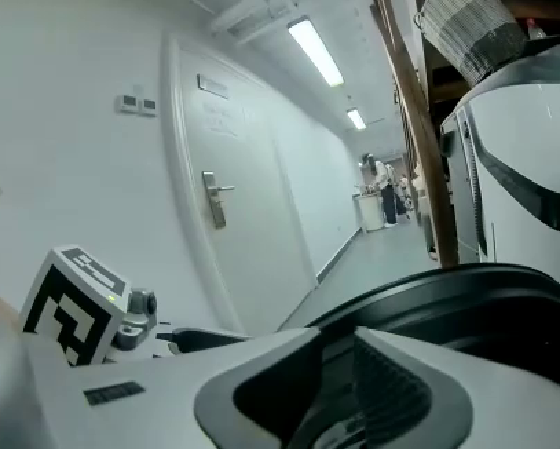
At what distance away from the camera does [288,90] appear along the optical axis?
233.7 cm

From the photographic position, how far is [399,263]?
184.2 centimetres

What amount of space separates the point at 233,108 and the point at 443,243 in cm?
189.3

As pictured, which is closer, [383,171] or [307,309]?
[307,309]

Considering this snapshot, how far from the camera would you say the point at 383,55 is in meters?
1.986

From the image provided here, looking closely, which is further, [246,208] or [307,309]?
[307,309]

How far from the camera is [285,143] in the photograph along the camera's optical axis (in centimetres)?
207.9

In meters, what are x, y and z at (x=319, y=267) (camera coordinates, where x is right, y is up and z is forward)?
(0.419, -0.472, 2.195)

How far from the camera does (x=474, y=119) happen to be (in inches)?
17.01

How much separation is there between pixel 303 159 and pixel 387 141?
2.528 meters

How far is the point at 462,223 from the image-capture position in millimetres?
668

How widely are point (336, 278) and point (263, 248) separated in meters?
0.976

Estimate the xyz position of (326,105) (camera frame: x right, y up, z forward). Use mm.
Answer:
(715, 2087, 3286)

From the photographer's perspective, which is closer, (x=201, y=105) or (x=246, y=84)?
(x=201, y=105)

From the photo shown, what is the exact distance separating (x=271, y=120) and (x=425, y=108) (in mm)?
1369

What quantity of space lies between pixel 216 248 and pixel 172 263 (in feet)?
0.906

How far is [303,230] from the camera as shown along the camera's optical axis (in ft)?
6.720

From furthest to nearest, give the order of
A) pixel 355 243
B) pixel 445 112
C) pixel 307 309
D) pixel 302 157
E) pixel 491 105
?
pixel 355 243 → pixel 302 157 → pixel 307 309 → pixel 445 112 → pixel 491 105

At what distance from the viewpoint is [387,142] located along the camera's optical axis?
12.235 ft

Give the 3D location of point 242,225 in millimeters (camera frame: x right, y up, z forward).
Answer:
(-246, -4, 1417)

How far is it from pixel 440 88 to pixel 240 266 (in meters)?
1.804

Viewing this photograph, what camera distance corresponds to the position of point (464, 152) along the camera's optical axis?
1.774 ft

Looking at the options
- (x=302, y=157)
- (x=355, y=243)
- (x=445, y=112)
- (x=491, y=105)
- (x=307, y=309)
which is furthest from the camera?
(x=355, y=243)
